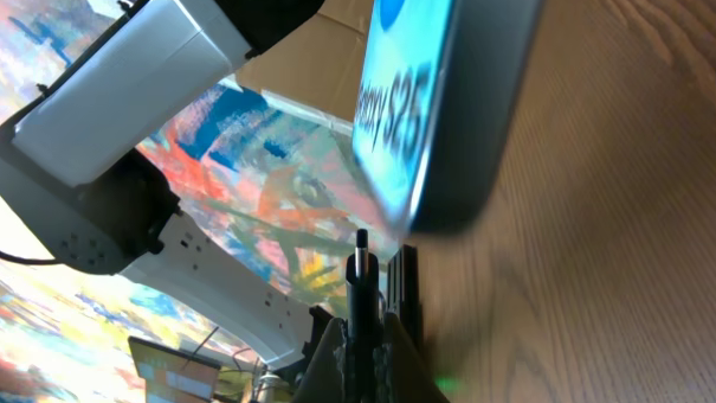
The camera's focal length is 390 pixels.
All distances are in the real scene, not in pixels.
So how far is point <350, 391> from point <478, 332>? Approx. 36.7 centimeters.
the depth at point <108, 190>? Approx. 30.1 centimeters.
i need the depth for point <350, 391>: Approx. 6.4 centimeters.
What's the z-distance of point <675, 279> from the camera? Approx. 23.3 centimeters.
